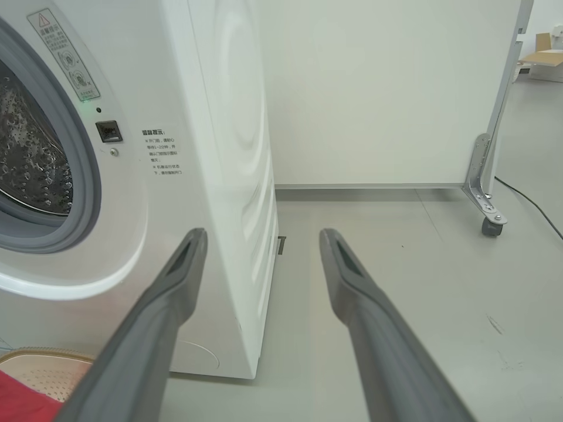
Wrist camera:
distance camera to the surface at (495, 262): 30 inches
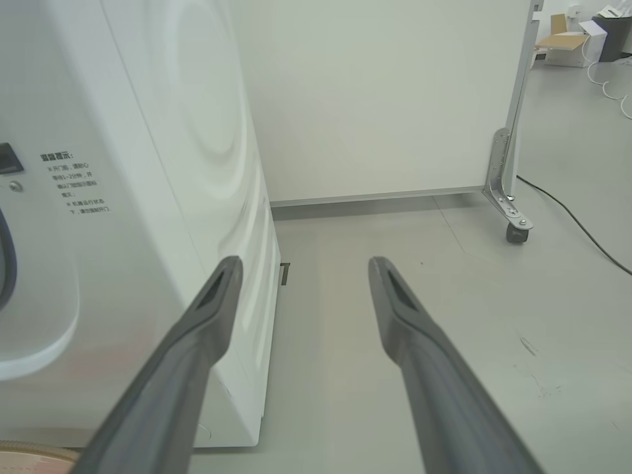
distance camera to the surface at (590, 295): 26 inches
